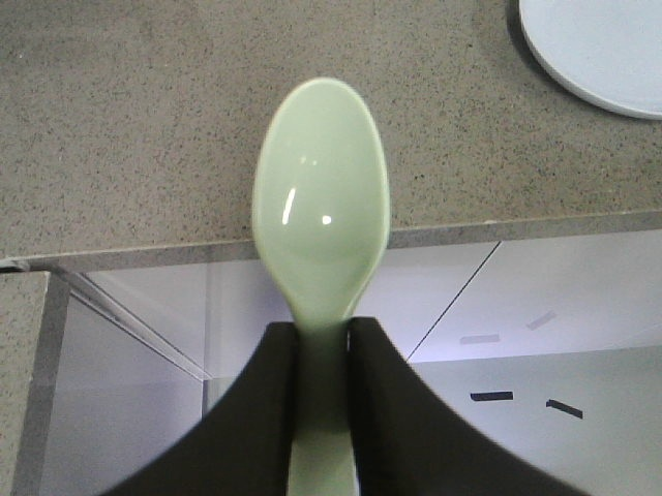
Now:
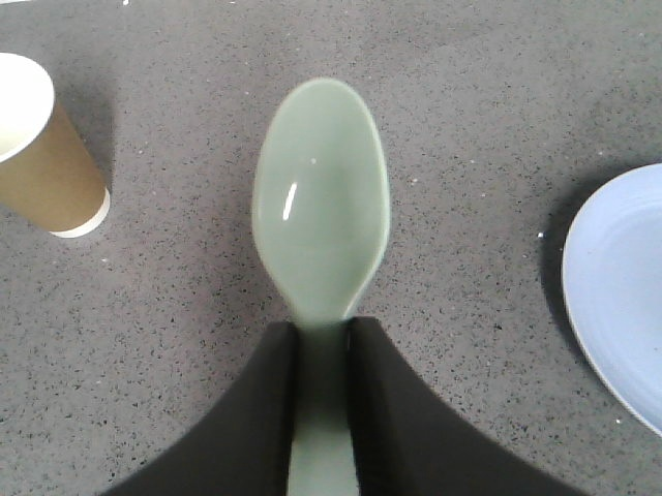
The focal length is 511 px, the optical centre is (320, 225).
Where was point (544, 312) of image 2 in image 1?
[505, 33]
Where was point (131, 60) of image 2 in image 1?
out of view
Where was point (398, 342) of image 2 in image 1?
[392, 47]
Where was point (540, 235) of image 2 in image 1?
out of view
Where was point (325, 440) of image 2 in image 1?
moved
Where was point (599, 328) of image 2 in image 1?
[544, 34]
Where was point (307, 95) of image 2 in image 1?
moved
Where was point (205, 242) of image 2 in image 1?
out of view
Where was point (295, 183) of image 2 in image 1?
moved
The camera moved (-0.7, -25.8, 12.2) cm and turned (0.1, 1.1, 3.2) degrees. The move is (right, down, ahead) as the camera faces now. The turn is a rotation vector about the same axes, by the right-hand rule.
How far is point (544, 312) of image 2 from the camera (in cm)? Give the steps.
Same point in image 1: (505, 33)
Lens distortion: small
Without the rotation = (505, 33) rotated by (-0.1, -1.1, -3.2) degrees = (483, 26)
Parallax in y = 26 − 312 = -286 px
Pixels from centre = 26 − 225 = -199 px
Depth = (focal length × move down − pixels from centre × move ahead) ÷ parallax = (511 × (-25.8) − (-199) × 12.2) ÷ (-286) = (-13183.8 − (-2427.8)) ÷ (-286) = -10756 ÷ (-286) = 37.6 cm
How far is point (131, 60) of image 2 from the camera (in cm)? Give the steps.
Same point in image 1: out of view, so can't triangulate
Estimated depth ≈ 50.2 cm
